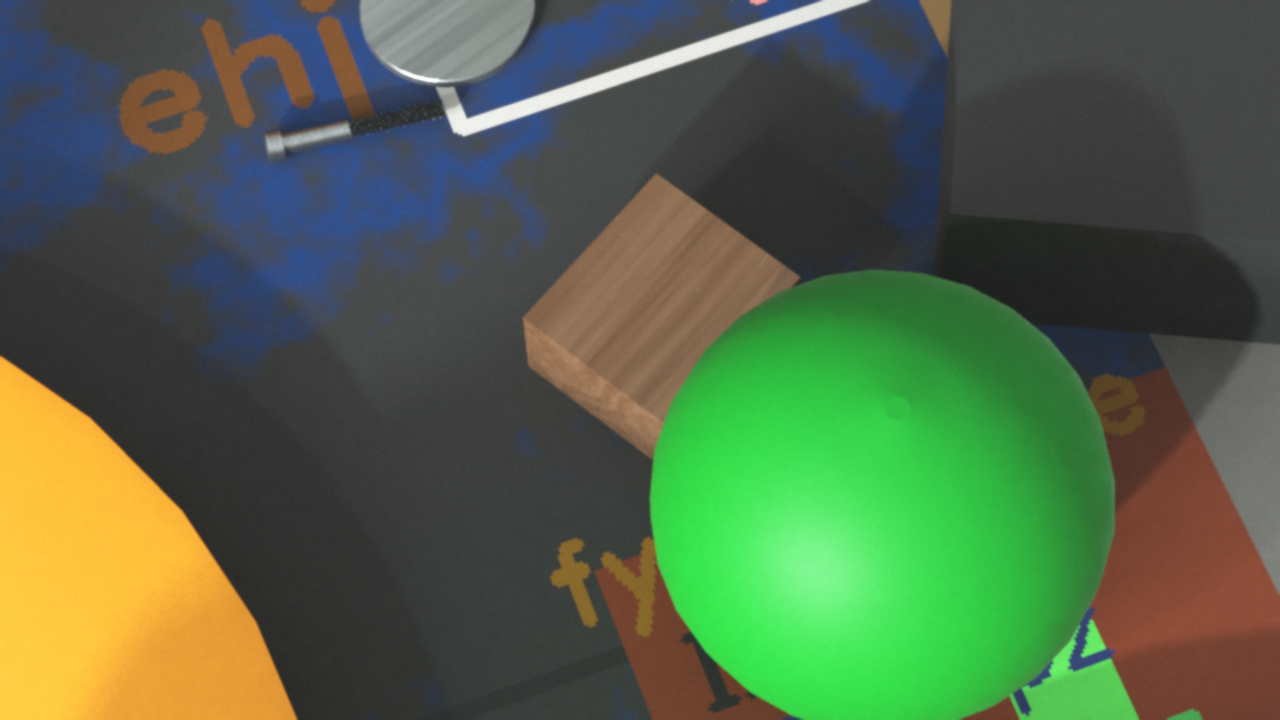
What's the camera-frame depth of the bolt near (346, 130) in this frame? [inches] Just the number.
15.7
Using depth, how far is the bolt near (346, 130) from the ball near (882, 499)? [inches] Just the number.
4.5
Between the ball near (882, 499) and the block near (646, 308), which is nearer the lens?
ball
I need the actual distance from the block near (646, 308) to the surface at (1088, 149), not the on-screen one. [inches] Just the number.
2.4
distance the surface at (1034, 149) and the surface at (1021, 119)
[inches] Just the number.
0.2
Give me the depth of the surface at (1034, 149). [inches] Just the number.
14.4
